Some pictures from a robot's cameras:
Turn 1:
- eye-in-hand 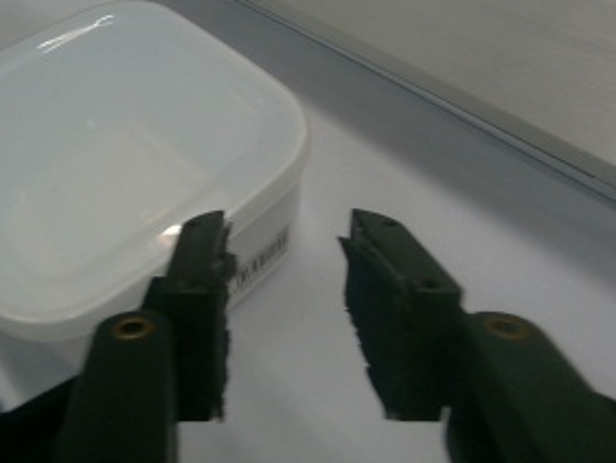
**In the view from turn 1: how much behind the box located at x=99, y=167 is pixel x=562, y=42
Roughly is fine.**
~4 inches.

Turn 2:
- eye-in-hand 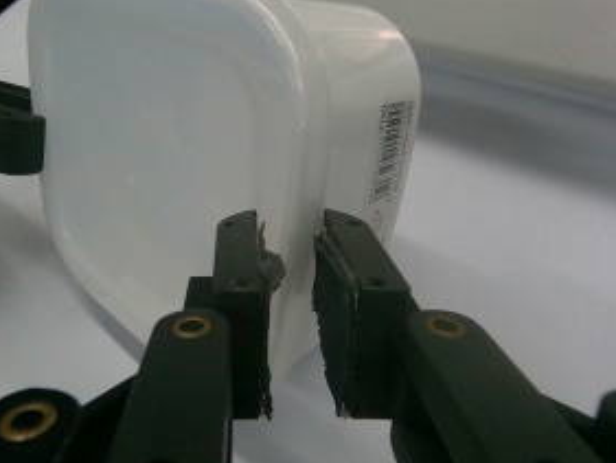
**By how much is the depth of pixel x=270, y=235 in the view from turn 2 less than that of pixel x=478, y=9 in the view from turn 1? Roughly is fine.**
6 inches.

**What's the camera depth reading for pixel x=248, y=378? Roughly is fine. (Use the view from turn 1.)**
~7 inches.

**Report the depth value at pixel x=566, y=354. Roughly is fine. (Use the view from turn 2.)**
~6 inches.

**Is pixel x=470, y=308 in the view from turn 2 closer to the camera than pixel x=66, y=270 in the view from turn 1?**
No.

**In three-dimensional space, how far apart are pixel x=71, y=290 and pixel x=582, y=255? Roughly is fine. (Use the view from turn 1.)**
~7 inches.

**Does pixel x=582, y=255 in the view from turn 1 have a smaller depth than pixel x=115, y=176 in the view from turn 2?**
No.

